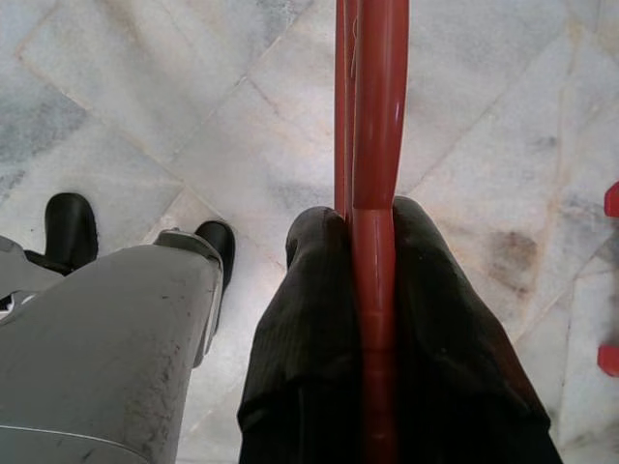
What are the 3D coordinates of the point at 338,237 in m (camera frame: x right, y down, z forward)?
(0.006, 0.002, 0.078)

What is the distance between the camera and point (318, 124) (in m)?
0.618

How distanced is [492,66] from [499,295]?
0.394 meters

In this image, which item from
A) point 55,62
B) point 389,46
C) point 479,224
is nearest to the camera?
point 389,46

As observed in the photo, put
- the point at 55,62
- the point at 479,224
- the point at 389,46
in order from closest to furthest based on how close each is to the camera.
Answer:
1. the point at 389,46
2. the point at 55,62
3. the point at 479,224

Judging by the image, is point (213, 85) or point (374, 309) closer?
point (374, 309)

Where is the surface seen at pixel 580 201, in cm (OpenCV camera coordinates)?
(48.9, -4.7, 68.6)

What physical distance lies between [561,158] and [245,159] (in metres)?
0.544

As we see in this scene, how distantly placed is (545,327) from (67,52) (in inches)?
36.32

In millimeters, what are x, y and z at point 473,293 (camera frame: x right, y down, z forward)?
(28, 11, 64)

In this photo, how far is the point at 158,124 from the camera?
59.6 cm

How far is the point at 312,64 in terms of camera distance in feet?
1.992

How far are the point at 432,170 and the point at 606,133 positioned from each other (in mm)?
326

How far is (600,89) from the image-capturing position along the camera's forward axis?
66.3 cm

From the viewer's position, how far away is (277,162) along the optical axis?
0.619m

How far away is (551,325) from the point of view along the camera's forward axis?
2.326 ft

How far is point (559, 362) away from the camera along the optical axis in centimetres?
72.1

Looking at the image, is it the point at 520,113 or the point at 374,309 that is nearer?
the point at 374,309

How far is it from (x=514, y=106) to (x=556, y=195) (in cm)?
17.6

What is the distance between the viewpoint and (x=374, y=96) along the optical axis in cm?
6.5

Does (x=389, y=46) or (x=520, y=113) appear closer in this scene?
(x=389, y=46)

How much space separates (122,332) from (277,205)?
1.613 ft

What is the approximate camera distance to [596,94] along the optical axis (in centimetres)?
66.3
